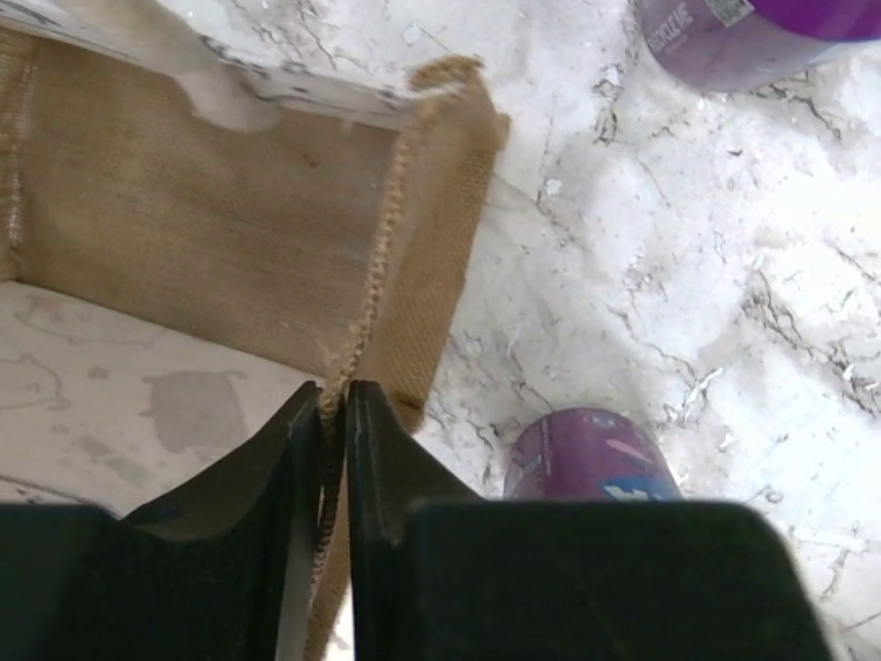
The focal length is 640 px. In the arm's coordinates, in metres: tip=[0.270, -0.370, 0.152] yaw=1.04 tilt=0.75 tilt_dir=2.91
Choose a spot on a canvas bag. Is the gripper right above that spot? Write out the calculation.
Canvas bag: pixel (300, 240)
Where the gripper would land: (424, 318)
Offset right in the picture ≈ -0.056 m
Offset up in the picture ≈ 0.031 m
Picture right, in the arm's axes = (cos(yaw), sin(yaw)) = (cos(1.04), sin(1.04)) = (0.506, 0.862)
Picture up, in the arm's axes = (-sin(yaw), cos(yaw)) = (-0.862, 0.506)
Move = offset right · picture right + offset up · picture up = -0.056 · (0.506, 0.862) + 0.031 · (-0.862, 0.506) = (-0.055, -0.033) m
New position = tip + move = (0.270, -0.370) + (-0.055, -0.033) = (0.215, -0.403) m
Distance to move = √((-0.055)² + (-0.033)²) = 0.064 m
Lined up (within 0.02 m)? 0.064 ≥ 0.02, so no
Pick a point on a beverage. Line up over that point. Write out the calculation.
Beverage: pixel (745, 2)
Where the gripper would land: (424, 318)
Offset right in the picture ≈ 0.088 m
Offset up in the picture ≈ 0.090 m
Picture right, in the arm's axes = (cos(yaw), sin(yaw)) = (cos(1.04), sin(1.04)) = (0.506, 0.862)
Picture up, in the arm's axes = (-sin(yaw), cos(yaw)) = (-0.862, 0.506)
Move = offset right · picture right + offset up · picture up = 0.088 · (0.506, 0.862) + 0.090 · (-0.862, 0.506) = (-0.033, 0.121) m
New position = tip + move = (0.270, -0.370) + (-0.033, 0.121) = (0.237, -0.249) m
Distance to move = √((-0.033)² + 0.121²) = 0.125 m
Lined up before the move (within 0.02 m)? 0.125 ≥ 0.02, so no
